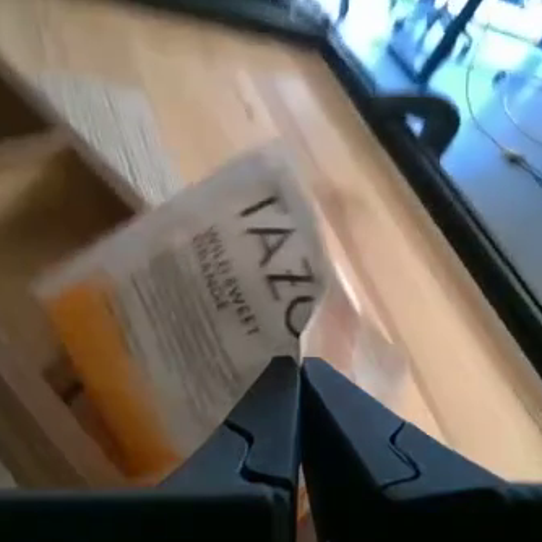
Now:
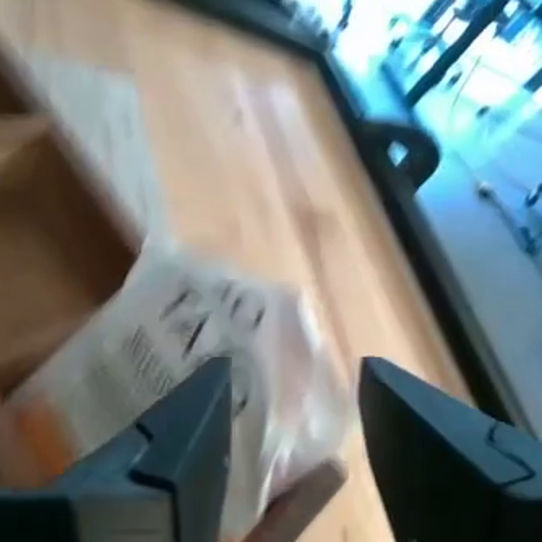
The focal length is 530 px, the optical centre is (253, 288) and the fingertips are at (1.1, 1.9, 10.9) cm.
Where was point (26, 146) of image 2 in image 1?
[52, 161]
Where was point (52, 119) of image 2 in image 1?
[70, 130]
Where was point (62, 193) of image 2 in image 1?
[92, 201]
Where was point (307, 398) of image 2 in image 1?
[353, 355]
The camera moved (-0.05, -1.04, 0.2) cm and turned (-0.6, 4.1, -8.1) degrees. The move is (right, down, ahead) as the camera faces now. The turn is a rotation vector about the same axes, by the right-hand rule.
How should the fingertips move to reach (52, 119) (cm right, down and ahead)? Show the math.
Match in image 1: (70, 130)
Lens distortion: small
Without the rotation = (70, 130) rotated by (0.6, -4.1, 8.1) degrees = (51, 92)
Parallax in y = 92 - 119 = -27 px
Pixels from centre = 92 - 288 = -196 px
Depth = (focal length × move down - pixels from centre × move ahead) / parallax = (530 × (-1.04) - (-196) × 0.2) / (-27) = (-551.2 - (-39.2)) / (-27) = -512 / (-27) = 19.0 cm
Right of the camera = (x - centre x) × depth / focal length = (52 - 253) × 19.0 / 530 = -7.2 cm
Down from the camera = (y - centre y) × depth / focal length = (119 - 288) × 19.0 / 530 = -6.1 cm
Offset = (right, down, depth) - fingertips = (-7.2, -6.1, 19.0) - (1.1, 1.9, 10.9) = (-8.3, -8.0, 8.1) cm
Between the fingers? no
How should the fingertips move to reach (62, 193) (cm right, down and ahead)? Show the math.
Match in image 1: (92, 201)
Lens distortion: small
Without the rotation = (92, 201) rotated by (0.6, -4.1, 8.1) degrees = (64, 168)
Parallax in y = 168 - 193 = -25 px
Pixels from centre = 168 - 288 = -120 px
Depth = (focal length × move down - pixels from centre × move ahead) / parallax = (530 × (-1.04) - (-120) × 0.2) / (-25) = (-551.2 - (-24)) / (-25) = -527.2 / (-25) = 21.1 cm
Right of the camera = (x - centre x) × depth / focal length = (62 - 253) × 21.1 / 530 = -7.6 cm
Down from the camera = (y - centre y) × depth / focal length = (193 - 288) × 21.1 / 530 = -3.8 cm
Offset = (right, down, depth) - fingertips = (-7.6, -3.8, 21.1) - (1.1, 1.9, 10.9) = (-8.7, -5.7, 10.2) cm
Between the fingers? no
